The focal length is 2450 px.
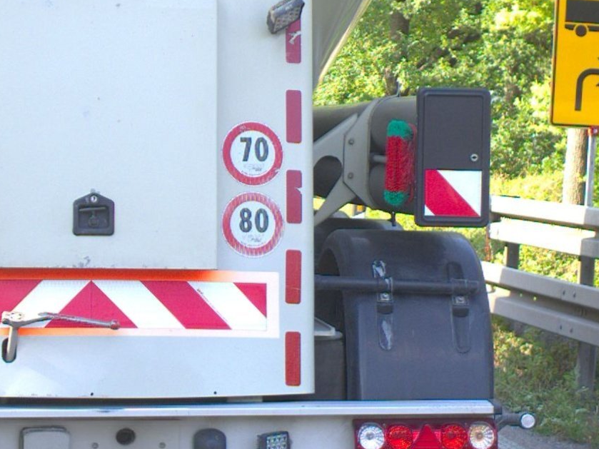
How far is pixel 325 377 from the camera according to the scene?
23.7ft

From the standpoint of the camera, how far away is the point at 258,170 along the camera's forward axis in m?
7.29

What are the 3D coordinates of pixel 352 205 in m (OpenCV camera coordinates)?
(0.18, -0.07, 8.54)

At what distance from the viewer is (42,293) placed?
7101mm

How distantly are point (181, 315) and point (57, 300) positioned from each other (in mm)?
367

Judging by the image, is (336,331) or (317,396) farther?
(336,331)

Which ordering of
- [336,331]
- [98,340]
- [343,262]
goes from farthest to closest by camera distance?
1. [336,331]
2. [343,262]
3. [98,340]

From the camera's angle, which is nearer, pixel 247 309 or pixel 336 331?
pixel 247 309

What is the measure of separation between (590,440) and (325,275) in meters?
5.56

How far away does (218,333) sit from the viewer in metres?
7.17

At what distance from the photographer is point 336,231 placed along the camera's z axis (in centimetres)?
856

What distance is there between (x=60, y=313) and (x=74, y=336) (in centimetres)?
8

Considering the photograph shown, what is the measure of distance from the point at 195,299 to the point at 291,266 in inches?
13.4

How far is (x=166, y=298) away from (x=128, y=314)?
0.39 ft

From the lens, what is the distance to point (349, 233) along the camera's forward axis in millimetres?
9004

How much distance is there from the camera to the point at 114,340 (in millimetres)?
7112

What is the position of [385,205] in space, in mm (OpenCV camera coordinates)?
(300, -67, 8550)

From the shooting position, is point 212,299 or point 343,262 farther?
point 343,262

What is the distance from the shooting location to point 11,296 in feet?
23.3

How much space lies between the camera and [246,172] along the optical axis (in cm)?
724

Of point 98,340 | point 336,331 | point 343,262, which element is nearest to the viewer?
point 98,340

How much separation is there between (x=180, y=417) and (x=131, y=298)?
2166mm

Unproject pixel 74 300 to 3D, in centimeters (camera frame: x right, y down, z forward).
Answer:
(-65, 22, 709)
